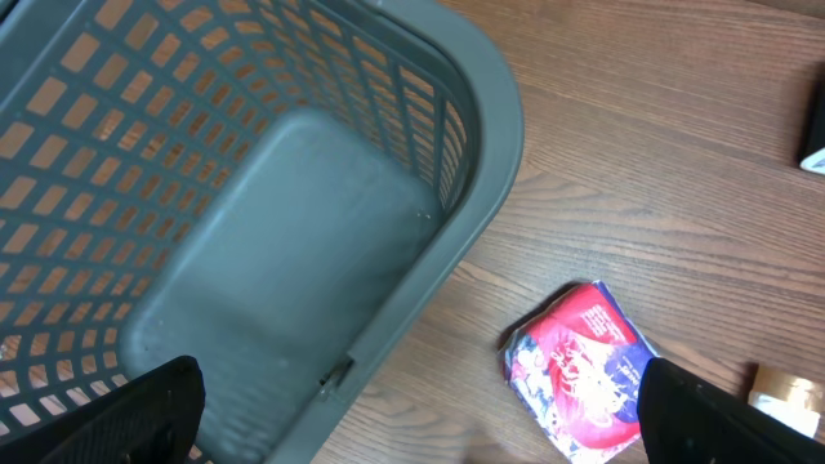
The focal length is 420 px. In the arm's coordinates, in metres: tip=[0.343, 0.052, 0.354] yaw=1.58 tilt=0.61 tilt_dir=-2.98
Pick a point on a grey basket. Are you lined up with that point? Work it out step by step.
Grey basket: pixel (262, 146)
Where the gripper would land if lowered straight down: (447, 311)
Offset right in the image ≈ -0.206 m
Offset up in the image ≈ 0.181 m
Image right, in the arm's axes = (cos(yaw), sin(yaw)) = (cos(1.58), sin(1.58)) = (-0.009, 1.000)
Image up, in the arm's axes = (-sin(yaw), cos(yaw)) = (-1.000, -0.009)
Move = offset right · image right + offset up · image up = -0.206 · (-0.009, 1.000) + 0.181 · (-1.000, -0.009) = (-0.179, -0.208) m
Goal = tip + move = (0.343, 0.052) + (-0.179, -0.208) = (0.164, -0.156) m
Distance to move = √((-0.179)² + (-0.208)²) = 0.274 m
Lined up (within 0.02 m)? 0.274 ≥ 0.02, so no
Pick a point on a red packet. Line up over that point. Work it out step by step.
Red packet: pixel (576, 353)
Where the gripper would land if lowered straight down: (447, 311)
Offset right in the image ≈ 0.119 m
Offset up in the image ≈ -0.033 m
Image right, in the arm's axes = (cos(yaw), sin(yaw)) = (cos(1.58), sin(1.58)) = (-0.009, 1.000)
Image up, in the arm's axes = (-sin(yaw), cos(yaw)) = (-1.000, -0.009)
Move = offset right · image right + offset up · image up = 0.119 · (-0.009, 1.000) + (-0.033) · (-1.000, -0.009) = (0.032, 0.119) m
Goal = tip + move = (0.343, 0.052) + (0.032, 0.119) = (0.375, 0.171) m
Distance to move = √(0.032² + 0.119²) = 0.123 m
Lined up already (within 0.02 m)? 0.123 ≥ 0.02, so no
